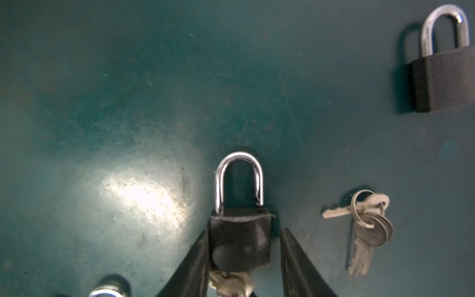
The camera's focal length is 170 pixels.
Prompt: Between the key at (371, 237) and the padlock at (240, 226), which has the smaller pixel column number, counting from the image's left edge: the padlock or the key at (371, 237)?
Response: the padlock

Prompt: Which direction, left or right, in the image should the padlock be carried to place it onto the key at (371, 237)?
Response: right

